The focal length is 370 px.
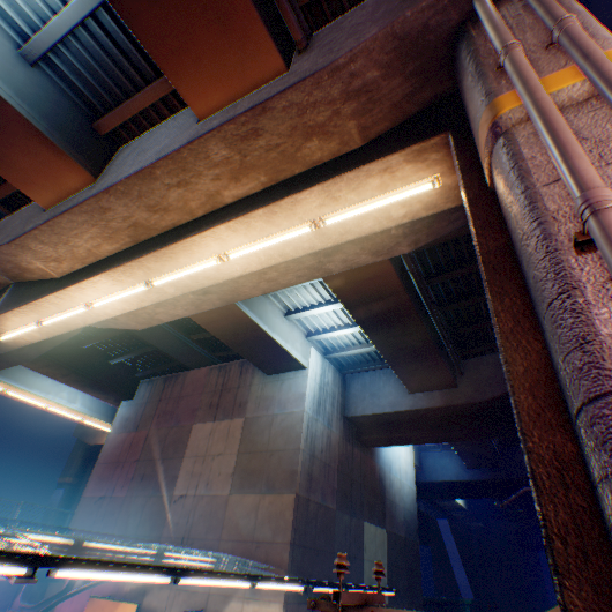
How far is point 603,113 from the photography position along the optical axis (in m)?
3.32

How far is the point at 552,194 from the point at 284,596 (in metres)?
13.2

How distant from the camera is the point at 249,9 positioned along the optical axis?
19.6ft

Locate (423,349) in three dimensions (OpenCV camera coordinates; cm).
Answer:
(444, 163, 1372)

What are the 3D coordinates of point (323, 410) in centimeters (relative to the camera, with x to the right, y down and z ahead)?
(82, 460, 1623)

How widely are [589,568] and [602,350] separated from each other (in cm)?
142

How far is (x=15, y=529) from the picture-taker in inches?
294

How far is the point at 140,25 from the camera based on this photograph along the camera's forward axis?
6.35 m

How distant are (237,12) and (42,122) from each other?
5.15 meters

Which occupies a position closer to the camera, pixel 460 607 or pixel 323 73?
pixel 323 73

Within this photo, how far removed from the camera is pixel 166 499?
15.8m

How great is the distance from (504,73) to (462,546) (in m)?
61.0

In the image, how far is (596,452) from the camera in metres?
2.17

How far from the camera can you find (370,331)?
13.1 metres

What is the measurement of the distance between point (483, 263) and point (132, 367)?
21.3m

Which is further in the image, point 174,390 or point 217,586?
point 174,390

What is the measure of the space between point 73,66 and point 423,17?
25.4ft

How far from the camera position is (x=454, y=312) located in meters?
14.5

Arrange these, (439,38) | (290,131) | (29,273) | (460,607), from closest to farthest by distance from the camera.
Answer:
(439,38) → (290,131) → (29,273) → (460,607)

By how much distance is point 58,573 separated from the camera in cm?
521

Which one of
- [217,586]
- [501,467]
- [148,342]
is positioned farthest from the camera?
[501,467]

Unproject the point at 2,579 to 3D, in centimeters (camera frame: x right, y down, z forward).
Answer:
(-1195, 1081, 1522)

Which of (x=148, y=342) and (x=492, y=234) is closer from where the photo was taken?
(x=492, y=234)
